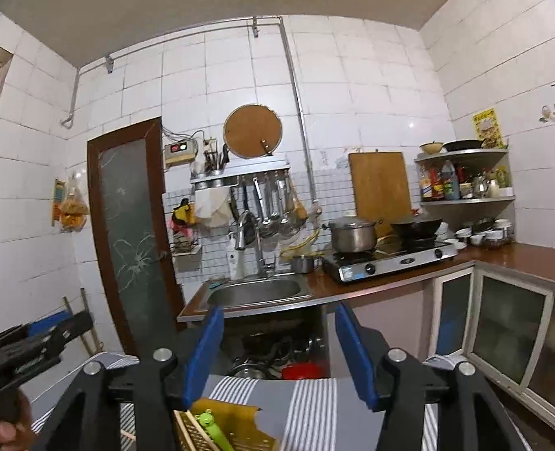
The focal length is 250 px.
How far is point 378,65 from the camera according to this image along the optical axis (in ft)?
5.178

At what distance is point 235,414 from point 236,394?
264 millimetres

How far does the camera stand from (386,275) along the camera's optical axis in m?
1.090

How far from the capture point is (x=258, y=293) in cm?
118.8

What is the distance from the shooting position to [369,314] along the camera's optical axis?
107.7 centimetres

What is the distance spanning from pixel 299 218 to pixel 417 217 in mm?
695

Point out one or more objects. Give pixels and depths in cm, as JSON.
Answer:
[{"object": "sink", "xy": [261, 291], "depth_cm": 121.2}]

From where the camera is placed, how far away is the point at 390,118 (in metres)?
1.593

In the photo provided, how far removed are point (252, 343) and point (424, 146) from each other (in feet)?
5.652

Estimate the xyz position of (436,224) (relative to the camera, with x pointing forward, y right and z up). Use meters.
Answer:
(1.170, 0.863, 0.020)

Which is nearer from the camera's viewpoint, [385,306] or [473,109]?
[385,306]

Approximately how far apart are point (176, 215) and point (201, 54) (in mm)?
1219

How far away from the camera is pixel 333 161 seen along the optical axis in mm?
1570

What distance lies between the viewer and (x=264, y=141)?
1.518m

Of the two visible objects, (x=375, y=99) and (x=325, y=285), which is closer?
(x=325, y=285)

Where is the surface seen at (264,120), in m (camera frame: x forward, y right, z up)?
(1.507, -0.082, 0.669)

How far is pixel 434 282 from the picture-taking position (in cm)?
104.0

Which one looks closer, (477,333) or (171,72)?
(477,333)
